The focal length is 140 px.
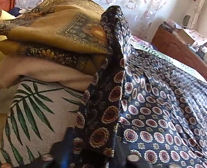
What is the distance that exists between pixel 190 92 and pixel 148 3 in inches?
75.72

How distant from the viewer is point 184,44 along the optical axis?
5.089 ft

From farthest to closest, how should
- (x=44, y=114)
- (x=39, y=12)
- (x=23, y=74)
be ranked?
(x=39, y=12) > (x=23, y=74) > (x=44, y=114)

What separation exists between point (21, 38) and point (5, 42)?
2.4 centimetres

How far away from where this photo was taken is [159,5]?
5.724 feet

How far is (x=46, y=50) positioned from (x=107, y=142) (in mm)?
119

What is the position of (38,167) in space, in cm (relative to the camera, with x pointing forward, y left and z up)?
(6.0, 3.5, -4.5)

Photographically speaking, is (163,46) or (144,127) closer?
(144,127)

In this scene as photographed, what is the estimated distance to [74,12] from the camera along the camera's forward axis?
0.207 metres

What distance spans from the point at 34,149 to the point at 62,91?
0.074m

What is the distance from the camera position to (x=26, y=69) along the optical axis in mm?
141

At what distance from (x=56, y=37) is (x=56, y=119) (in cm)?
9.0

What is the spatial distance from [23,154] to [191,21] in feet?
7.877

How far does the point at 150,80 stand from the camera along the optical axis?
0.769 ft

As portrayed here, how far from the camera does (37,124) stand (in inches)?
4.36

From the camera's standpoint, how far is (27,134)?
99 millimetres

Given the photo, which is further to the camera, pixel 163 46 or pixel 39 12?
pixel 163 46

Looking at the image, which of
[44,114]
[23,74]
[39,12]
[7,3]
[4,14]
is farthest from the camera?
[7,3]

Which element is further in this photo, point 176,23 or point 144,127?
point 176,23

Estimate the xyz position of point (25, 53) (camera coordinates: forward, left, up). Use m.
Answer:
(0.139, 0.088, 0.038)

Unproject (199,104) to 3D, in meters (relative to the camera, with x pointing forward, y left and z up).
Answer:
(0.272, -0.231, -0.041)

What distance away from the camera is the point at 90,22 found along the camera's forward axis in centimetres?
19.8

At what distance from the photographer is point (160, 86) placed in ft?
0.770
